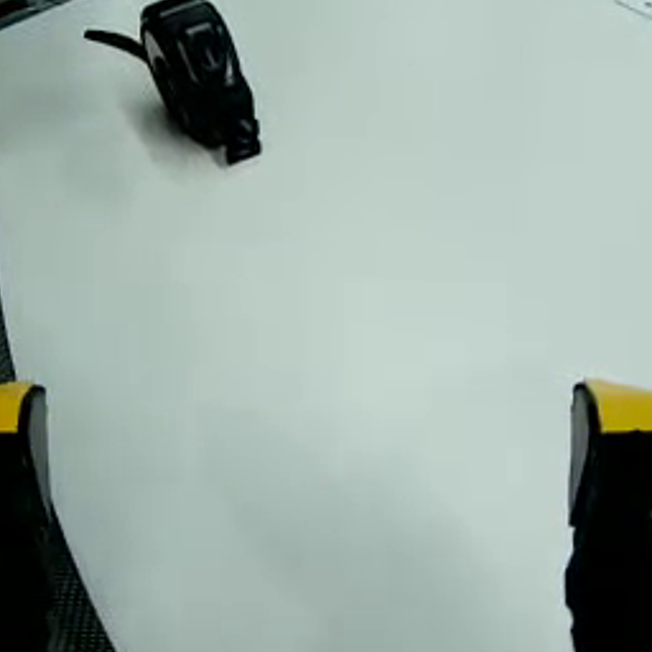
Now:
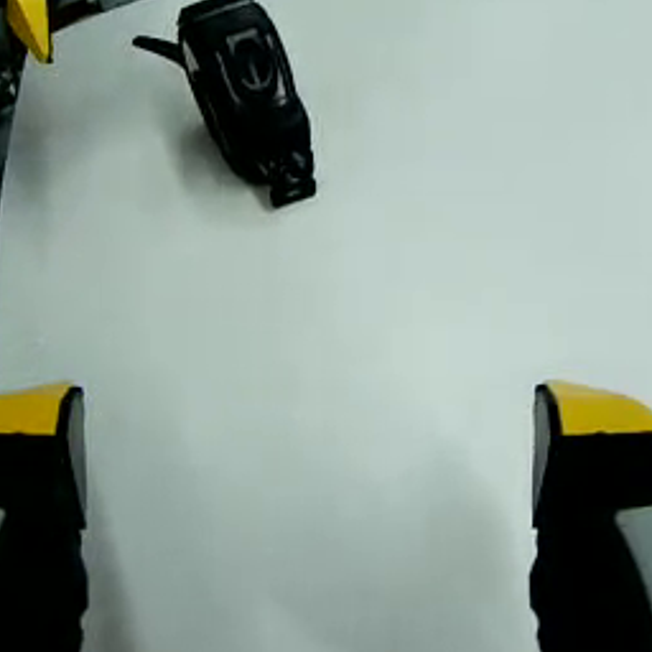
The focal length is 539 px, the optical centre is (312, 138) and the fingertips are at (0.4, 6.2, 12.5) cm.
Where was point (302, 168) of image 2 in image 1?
[249, 132]
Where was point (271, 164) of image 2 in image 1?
[224, 130]
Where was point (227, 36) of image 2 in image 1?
[187, 29]
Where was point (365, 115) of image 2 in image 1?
[301, 94]
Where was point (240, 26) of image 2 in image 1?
[196, 20]
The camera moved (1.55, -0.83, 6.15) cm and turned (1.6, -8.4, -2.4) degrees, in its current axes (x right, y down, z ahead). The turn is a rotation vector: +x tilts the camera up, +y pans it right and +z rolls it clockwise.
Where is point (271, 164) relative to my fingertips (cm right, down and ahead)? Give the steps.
Match in image 1: (224, 130)
Lens distortion: small
Corrected for the turn = (224, 130) rotated by (-1.6, 8.4, 2.4) degrees = (304, 143)
Disparity in x = 304 - 271 = 33 px
Pixels from centre = 304 - 312 = -8 px
Depth = (focal length · move right - pixels from centre · move ahead) / disparity = (539 · 1.55 - (-8) · 6.15) / 33 = (835.45 - (-49.2)) / 33 = 884.65 / 33 = 26.8 cm
Right of the camera = (x - centre x) · depth / focal length = (271 - 312) · 26.8 / 539 = -2.0 cm
Down from the camera = (y - centre y) · depth / focal length = (164 - 138) · 26.8 / 539 = 1.3 cm
From the fingertips = (right, down, depth) - fingertips = (-2.0, 1.3, 26.8) - (0.4, 6.2, 12.5) = (-2.4, -4.9, 14.3) cm
Between the fingers? no
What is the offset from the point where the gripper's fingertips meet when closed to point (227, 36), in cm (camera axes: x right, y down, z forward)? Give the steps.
Match in image 1: (187, 29)
Lens distortion: too large to triangulate
Estimated depth ≈ 25.1 cm
Right of the camera = (x - centre x) · depth / focal length = (227 - 312) · 25.1 / 539 = -4.0 cm
Down from the camera = (y - centre y) · depth / focal length = (36 - 138) · 25.1 / 539 = -4.7 cm
From the fingertips = (right, down, depth) - fingertips = (-4.0, -4.7, 25.1) - (0.4, 6.2, 12.5) = (-4.4, -10.9, 12.6) cm
Between the fingers? no
